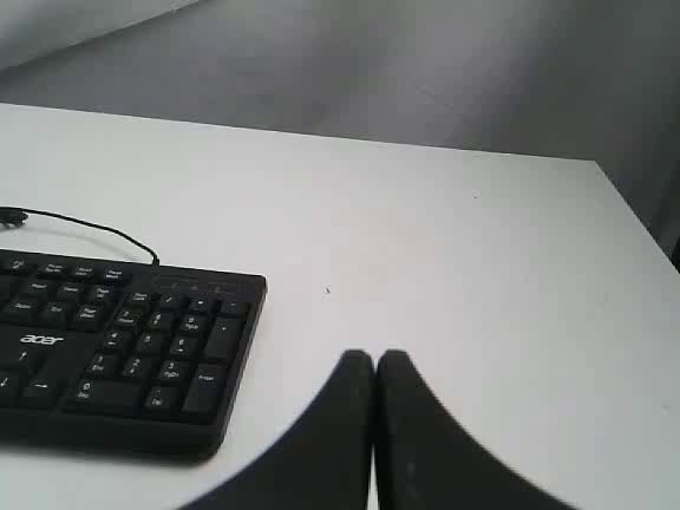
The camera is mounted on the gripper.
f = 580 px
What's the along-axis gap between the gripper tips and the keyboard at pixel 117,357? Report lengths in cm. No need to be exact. 19
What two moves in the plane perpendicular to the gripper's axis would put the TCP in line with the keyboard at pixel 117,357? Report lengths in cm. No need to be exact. left 14, then down 9
